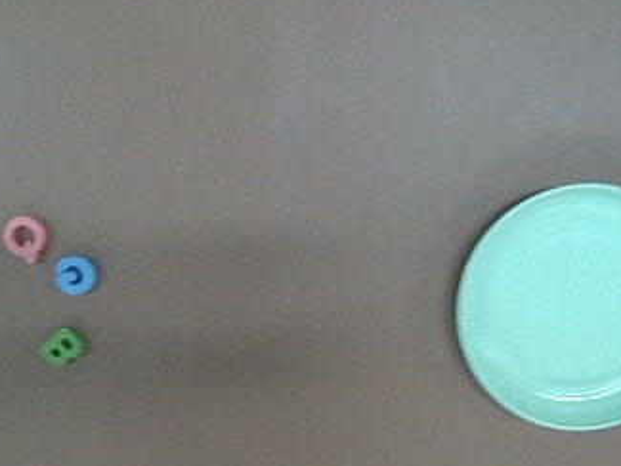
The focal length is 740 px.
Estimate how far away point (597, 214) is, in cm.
58.8
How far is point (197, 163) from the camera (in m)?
0.586
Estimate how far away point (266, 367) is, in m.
0.610
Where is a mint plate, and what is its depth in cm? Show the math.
Pixel: (585, 304)
Edge pixels: (584, 184), (584, 430)
Apparent size = 430 - 184 = 246 px
Physical size ≈ 19.9 cm
Depth = focal length * physical size / apparent size = 740 * 19.9 / 246 = 59.9 cm
